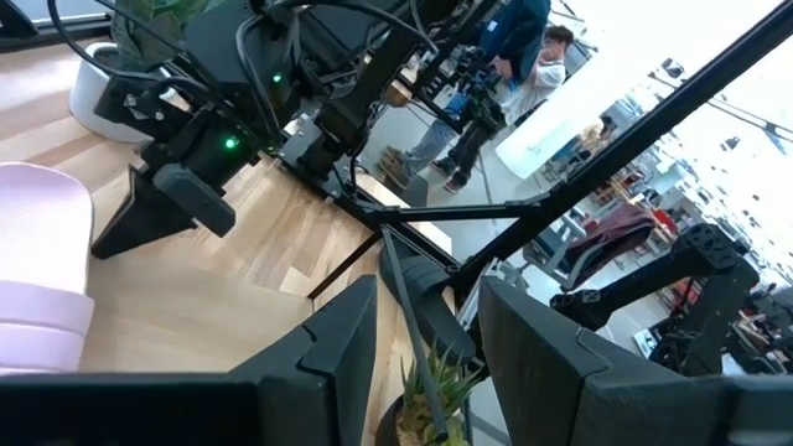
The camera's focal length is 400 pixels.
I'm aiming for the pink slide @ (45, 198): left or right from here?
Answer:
left
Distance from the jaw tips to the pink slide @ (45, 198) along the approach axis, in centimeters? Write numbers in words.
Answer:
twenty centimetres
